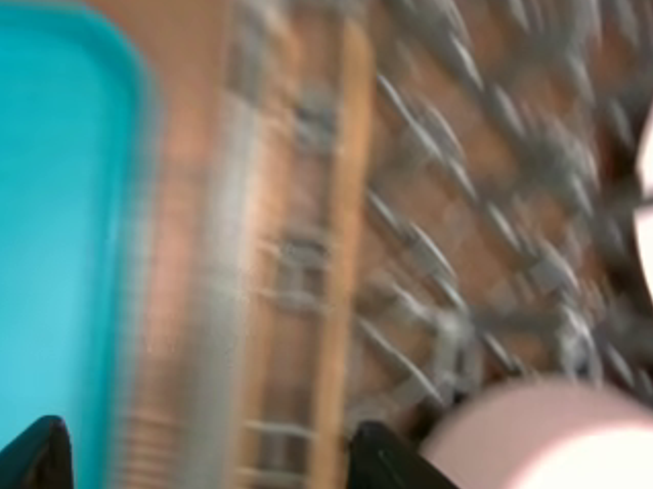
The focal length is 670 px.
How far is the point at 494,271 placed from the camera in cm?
31.1

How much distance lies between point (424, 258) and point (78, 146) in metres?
0.165

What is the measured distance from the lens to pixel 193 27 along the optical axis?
31.5cm

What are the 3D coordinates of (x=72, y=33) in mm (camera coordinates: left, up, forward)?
(119, 99, 292)

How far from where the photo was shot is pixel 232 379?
0.293 metres

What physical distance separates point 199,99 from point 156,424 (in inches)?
5.95

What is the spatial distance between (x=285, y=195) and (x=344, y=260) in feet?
0.129

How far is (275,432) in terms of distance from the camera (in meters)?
0.292

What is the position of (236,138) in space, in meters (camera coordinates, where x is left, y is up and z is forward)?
(0.043, 0.050, 0.310)

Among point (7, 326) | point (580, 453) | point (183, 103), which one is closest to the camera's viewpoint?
point (580, 453)

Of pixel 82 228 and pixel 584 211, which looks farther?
pixel 584 211

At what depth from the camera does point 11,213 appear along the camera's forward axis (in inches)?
11.20

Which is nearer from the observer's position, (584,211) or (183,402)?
(183,402)

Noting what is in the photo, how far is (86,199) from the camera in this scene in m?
0.292

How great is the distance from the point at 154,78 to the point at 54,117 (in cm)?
5.1

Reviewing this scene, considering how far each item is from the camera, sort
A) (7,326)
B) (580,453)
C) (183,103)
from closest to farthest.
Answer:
(580,453) → (7,326) → (183,103)

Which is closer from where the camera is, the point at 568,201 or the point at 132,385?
the point at 132,385

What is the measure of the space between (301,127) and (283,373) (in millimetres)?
110

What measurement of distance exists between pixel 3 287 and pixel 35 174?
5.4 centimetres

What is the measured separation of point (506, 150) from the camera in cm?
31.9

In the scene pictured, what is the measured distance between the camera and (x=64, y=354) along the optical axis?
0.923 ft

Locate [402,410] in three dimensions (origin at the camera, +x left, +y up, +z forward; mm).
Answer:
(-31, -71, 300)

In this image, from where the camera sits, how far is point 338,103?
12.12 inches
